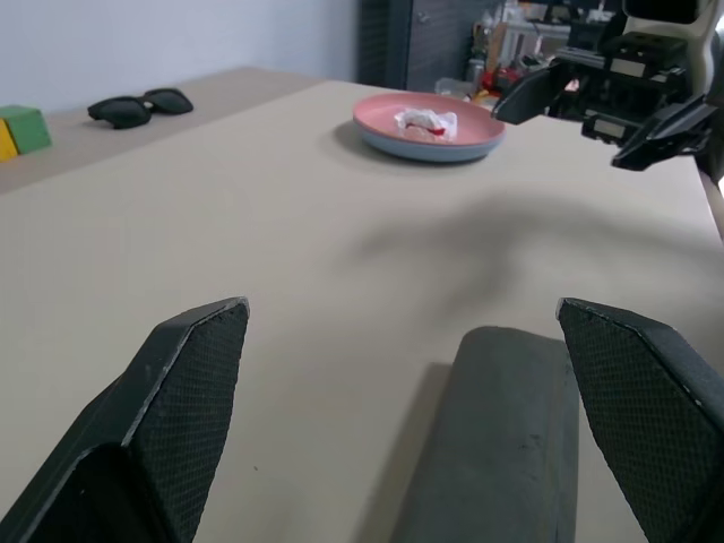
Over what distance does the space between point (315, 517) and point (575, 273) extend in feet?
0.833

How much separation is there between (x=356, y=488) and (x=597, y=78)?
0.269 metres

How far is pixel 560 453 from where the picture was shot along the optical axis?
170 millimetres

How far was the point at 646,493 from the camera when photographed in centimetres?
7.0

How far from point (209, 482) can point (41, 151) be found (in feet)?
1.865

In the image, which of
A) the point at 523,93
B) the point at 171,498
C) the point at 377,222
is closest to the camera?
the point at 171,498

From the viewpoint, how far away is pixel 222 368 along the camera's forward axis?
86 millimetres

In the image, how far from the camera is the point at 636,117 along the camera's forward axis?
0.264 metres

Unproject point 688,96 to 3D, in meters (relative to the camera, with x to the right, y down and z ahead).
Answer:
(0.185, -0.101, 0.251)

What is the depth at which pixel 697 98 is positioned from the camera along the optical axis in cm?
24.5

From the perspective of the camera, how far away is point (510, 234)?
375mm

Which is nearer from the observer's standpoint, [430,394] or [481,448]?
[481,448]

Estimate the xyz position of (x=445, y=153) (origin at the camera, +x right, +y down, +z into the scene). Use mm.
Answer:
(90, -133, 496)

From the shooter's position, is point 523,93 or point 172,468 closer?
point 172,468

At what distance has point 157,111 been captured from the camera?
630mm

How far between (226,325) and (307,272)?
0.228m

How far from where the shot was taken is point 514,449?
0.171 metres

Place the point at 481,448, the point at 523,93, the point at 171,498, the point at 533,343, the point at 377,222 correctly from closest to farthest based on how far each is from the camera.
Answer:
the point at 171,498 → the point at 481,448 → the point at 533,343 → the point at 523,93 → the point at 377,222

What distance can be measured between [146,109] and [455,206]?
45.4cm

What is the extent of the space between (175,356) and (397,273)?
10.20 inches

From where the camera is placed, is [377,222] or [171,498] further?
[377,222]

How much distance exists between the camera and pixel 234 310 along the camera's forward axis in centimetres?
9.6

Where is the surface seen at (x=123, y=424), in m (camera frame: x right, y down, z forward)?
(-0.031, 0.020, 0.057)
